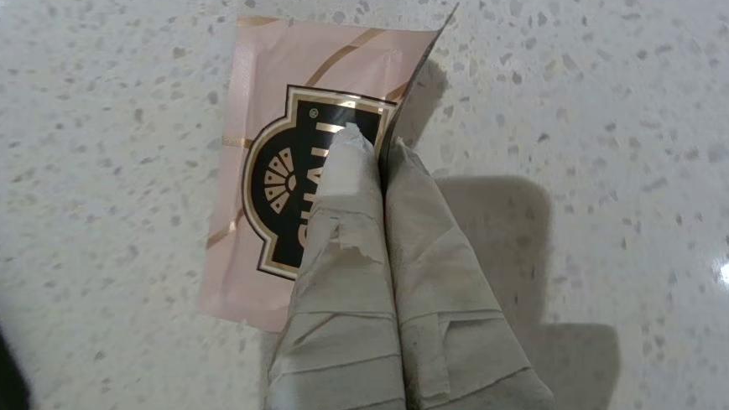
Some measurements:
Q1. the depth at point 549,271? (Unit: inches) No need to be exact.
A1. From the lens, point 549,271 is about 6 in away.

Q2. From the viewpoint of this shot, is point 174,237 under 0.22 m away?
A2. yes

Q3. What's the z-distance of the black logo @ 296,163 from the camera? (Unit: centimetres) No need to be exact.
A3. The range from the camera to the black logo @ 296,163 is 15 cm.

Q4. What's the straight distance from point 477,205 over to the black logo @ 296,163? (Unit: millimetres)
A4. Point 477,205 and the black logo @ 296,163 are 52 mm apart.

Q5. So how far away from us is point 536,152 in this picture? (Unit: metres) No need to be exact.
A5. Looking through the camera, point 536,152 is about 0.15 m away.

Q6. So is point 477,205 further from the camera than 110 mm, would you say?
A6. yes

